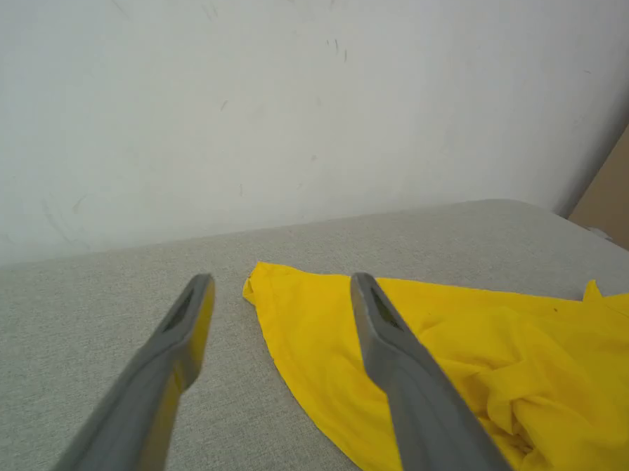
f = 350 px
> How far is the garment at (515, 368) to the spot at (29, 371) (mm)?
316 millimeters or so.
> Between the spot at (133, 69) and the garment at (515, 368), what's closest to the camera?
That would be the garment at (515, 368).
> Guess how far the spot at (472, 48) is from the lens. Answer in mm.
Somewhere near 582 millimeters.
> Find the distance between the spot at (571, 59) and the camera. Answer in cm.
That's 68.0 centimeters.
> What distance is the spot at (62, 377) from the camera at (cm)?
It's roughly 21.1 centimeters from the lens.
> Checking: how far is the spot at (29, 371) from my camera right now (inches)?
Estimated at 8.3 inches.
